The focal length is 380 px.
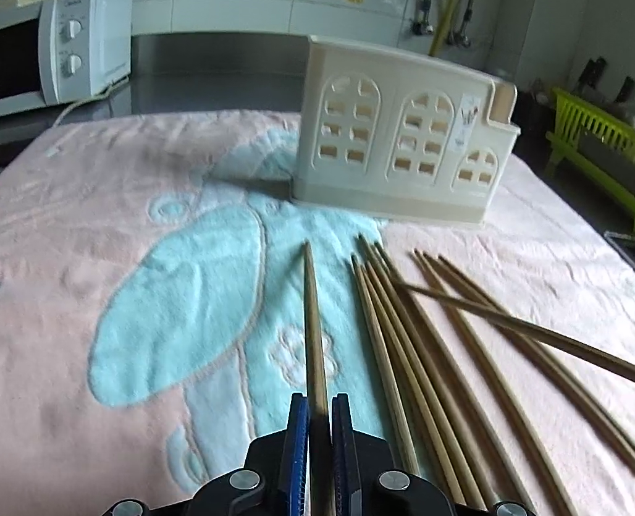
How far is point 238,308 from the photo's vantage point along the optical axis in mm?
224

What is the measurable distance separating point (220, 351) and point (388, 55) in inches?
9.16

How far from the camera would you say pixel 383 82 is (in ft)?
0.87

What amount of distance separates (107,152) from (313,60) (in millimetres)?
276

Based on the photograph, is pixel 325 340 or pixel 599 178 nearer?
pixel 325 340

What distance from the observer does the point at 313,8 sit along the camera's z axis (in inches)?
36.24

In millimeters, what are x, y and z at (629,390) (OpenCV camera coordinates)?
(242, 92, 207)

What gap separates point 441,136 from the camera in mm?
292

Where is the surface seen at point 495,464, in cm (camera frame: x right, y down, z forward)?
(9.2, 10.3, 15.8)

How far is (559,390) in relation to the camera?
203mm

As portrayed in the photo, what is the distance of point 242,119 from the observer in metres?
0.52

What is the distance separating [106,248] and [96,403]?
13.1 centimetres

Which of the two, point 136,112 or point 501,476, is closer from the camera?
point 501,476

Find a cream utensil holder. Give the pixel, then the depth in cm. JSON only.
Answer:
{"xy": [399, 138], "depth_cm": 29.3}

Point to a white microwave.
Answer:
(28,58)

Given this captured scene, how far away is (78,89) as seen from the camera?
1.979 ft

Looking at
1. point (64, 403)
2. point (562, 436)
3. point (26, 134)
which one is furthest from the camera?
point (26, 134)

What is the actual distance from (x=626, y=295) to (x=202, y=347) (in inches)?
16.42

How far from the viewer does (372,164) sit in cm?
30.8
